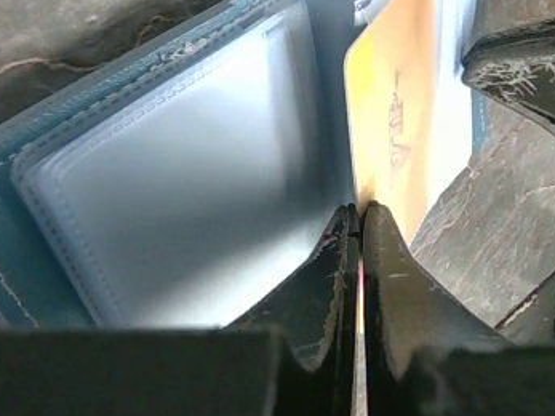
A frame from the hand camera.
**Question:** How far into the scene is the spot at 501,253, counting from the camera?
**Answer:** 29.2 cm.

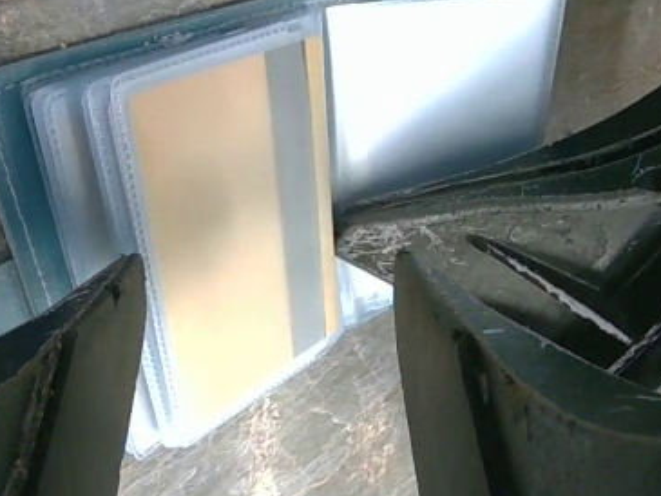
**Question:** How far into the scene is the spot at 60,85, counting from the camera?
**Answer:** 13.4 cm.

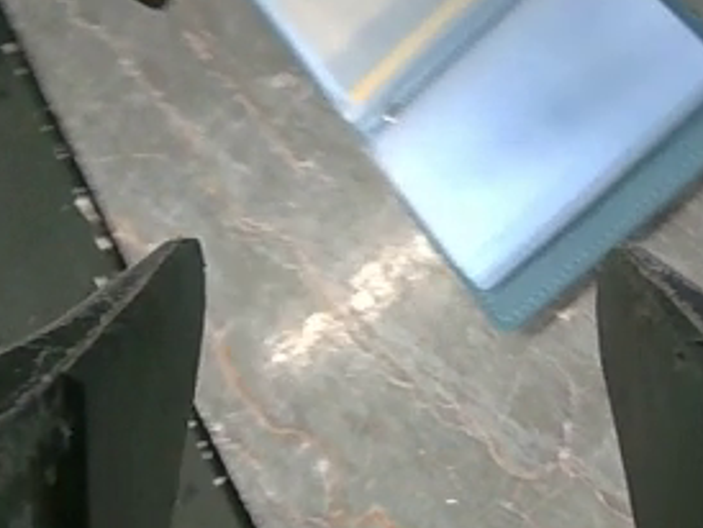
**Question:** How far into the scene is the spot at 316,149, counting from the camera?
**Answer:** 34.2 cm.

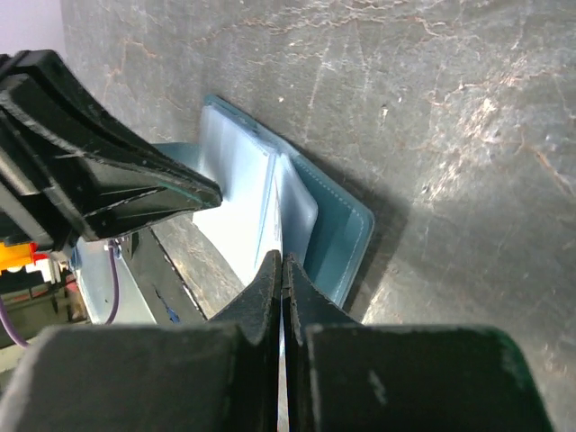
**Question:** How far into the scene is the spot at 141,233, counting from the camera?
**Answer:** 42.3 cm.

